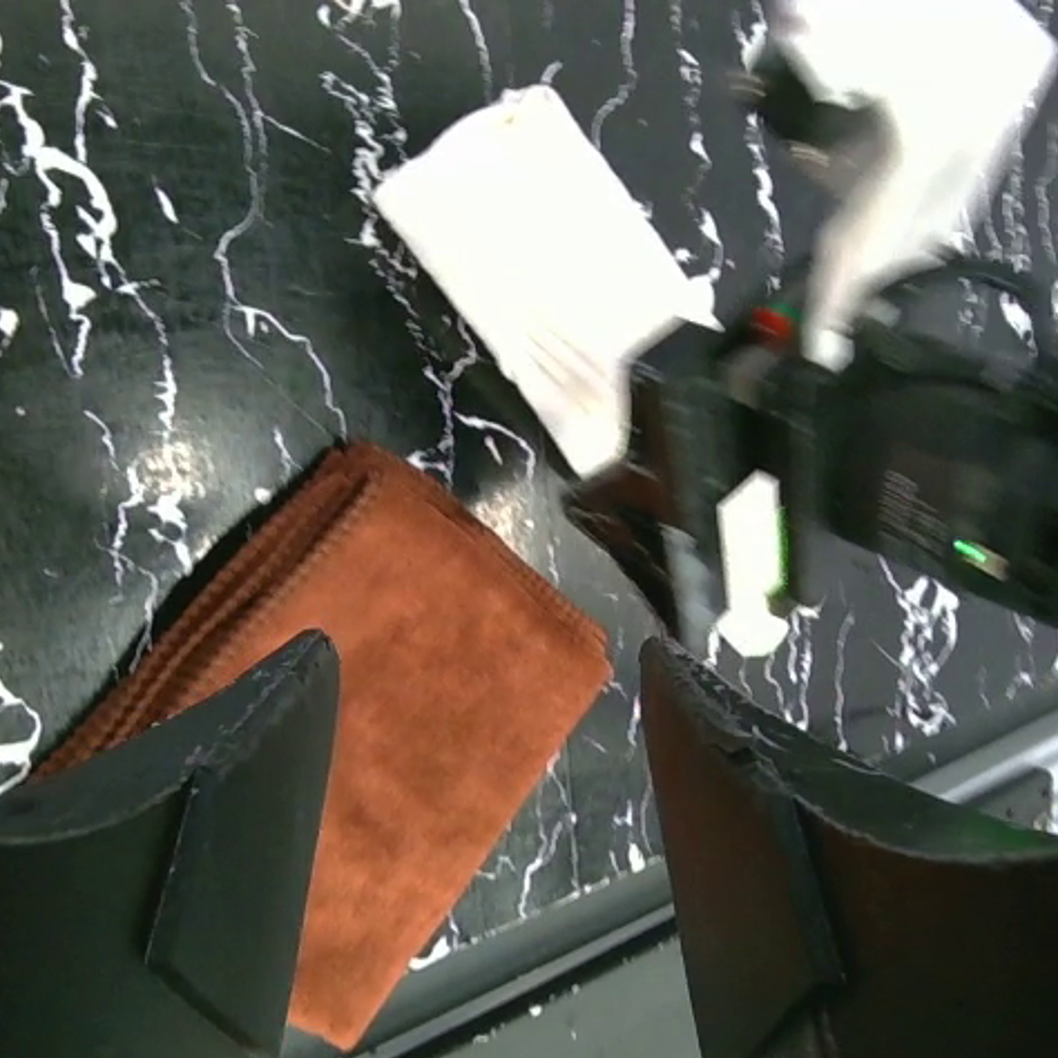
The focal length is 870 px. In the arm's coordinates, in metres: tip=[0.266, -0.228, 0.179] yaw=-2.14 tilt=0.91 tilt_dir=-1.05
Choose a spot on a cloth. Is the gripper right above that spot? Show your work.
Cloth: at (474, 668)
Going straight down, the gripper lands at: (257, 564)
Offset right in the picture ≈ 0.077 m
Offset up in the picture ≈ -0.040 m
Picture right, in the arm's axes = (cos(yaw), sin(yaw)) = (cos(-2.14), sin(-2.14)) = (-0.539, -0.842)
Picture up, in the arm's axes = (-sin(yaw), cos(yaw)) = (0.842, -0.539)
Move = offset right · picture right + offset up · picture up = 0.077 · (-0.539, -0.842) + (-0.040) · (0.842, -0.539) = (-0.075, -0.043) m
Goal = tip + move = (0.266, -0.228) + (-0.075, -0.043) = (0.191, -0.271) m
Distance to move = √((-0.075)² + (-0.043)²) = 0.086 m
Lined up (within 0.02 m)? 0.086 ≥ 0.02, so no
